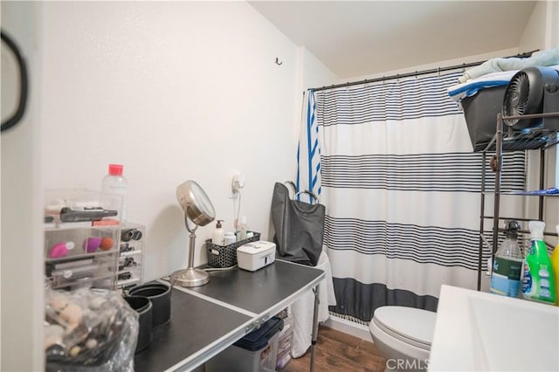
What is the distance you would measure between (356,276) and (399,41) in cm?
184

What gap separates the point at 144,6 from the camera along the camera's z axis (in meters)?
1.09

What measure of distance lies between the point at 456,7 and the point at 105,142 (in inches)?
80.9

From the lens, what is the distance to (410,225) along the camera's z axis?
1891mm

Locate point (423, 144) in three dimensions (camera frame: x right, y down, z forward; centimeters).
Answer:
(101, -29, 184)

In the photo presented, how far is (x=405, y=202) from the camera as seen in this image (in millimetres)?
1908

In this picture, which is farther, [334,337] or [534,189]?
[334,337]

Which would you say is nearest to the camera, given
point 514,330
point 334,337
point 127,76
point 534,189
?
point 514,330

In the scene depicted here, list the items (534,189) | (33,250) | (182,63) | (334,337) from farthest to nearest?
(334,337), (534,189), (182,63), (33,250)

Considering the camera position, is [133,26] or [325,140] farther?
[325,140]

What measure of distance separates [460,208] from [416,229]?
307 mm

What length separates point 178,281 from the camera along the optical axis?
44.8 inches

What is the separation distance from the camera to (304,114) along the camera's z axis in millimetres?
2223

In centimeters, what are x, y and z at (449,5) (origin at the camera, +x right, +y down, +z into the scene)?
(102, -109, 158)

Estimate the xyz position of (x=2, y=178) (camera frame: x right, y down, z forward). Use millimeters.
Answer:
(-335, -9, 317)

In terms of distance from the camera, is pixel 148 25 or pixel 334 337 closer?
pixel 148 25

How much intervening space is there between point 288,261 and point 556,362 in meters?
1.17

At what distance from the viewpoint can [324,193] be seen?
87.7 inches

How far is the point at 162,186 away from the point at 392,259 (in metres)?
1.66

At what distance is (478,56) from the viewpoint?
2.17 metres

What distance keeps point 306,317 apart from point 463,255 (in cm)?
112

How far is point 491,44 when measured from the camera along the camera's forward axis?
2.01 m

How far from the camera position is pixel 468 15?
1.67 metres
